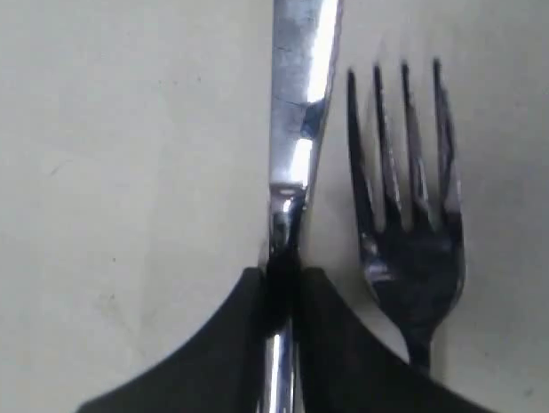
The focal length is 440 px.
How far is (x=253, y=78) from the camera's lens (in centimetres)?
11.6

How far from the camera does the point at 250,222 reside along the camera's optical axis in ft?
0.415

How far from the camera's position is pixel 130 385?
0.063m

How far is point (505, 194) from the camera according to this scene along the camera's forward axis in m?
0.105

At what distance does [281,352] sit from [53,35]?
0.116 m

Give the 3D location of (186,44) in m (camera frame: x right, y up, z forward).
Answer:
(-0.024, 0.044, 0.120)

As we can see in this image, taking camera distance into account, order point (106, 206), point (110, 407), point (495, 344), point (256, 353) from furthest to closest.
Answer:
point (106, 206) → point (495, 344) → point (256, 353) → point (110, 407)

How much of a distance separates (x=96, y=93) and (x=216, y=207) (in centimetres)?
5.1

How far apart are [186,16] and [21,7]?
0.183 ft

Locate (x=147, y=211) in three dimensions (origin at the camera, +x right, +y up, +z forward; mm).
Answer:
(-39, -1, 136)

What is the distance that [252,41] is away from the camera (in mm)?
114

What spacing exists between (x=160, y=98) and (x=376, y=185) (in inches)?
2.60

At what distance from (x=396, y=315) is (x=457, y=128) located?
0.051 m

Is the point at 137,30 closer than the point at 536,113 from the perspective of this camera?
No

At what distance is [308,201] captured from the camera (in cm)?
12.1

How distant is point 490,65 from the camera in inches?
3.91

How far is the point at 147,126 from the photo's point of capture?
129 mm

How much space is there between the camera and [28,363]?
168mm

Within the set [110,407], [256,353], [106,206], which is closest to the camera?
[110,407]

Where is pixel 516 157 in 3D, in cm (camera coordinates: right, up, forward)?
(5.6, 1.1, 10.2)

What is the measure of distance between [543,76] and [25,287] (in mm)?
171

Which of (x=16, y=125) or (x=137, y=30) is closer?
(x=137, y=30)

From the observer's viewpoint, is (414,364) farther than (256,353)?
Yes
